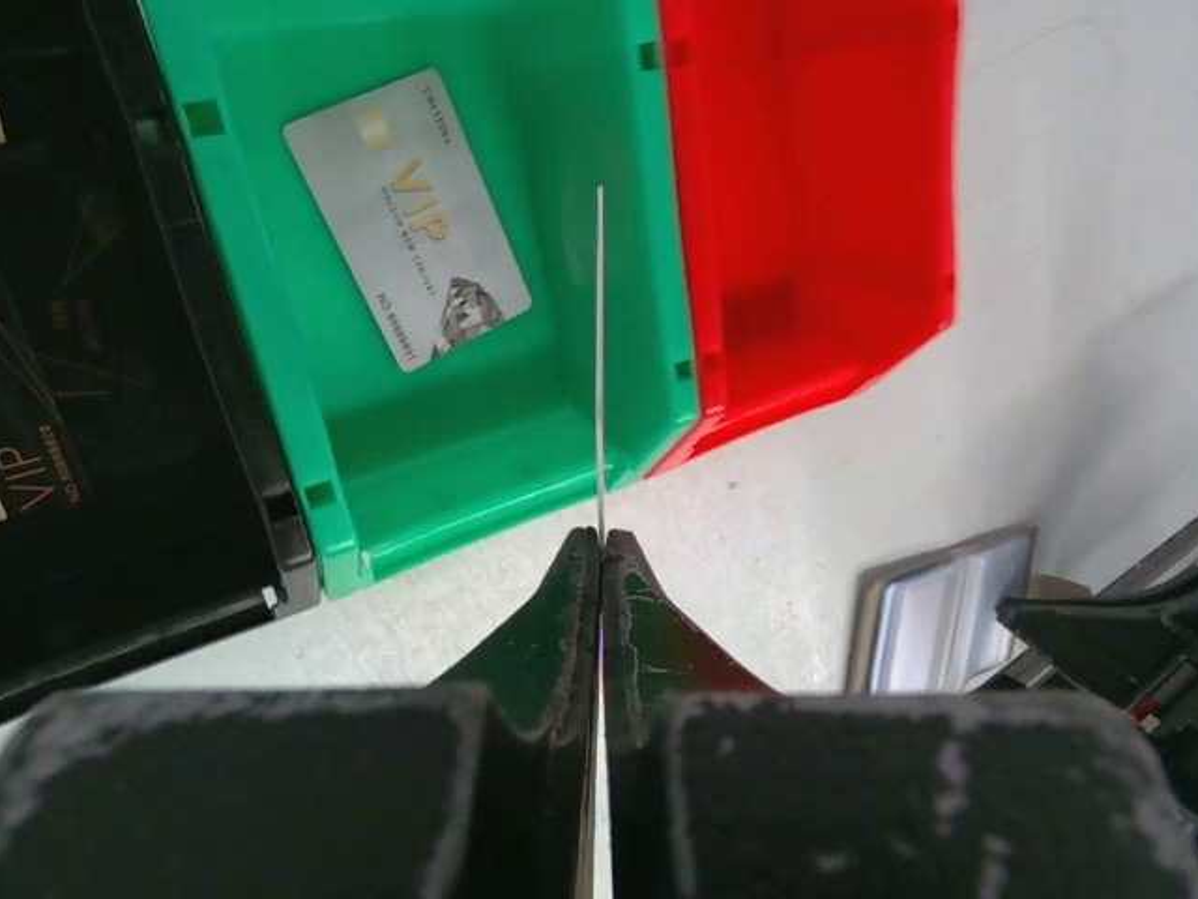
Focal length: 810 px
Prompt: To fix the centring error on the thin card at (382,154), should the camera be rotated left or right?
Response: left

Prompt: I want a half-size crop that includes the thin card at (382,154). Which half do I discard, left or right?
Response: right

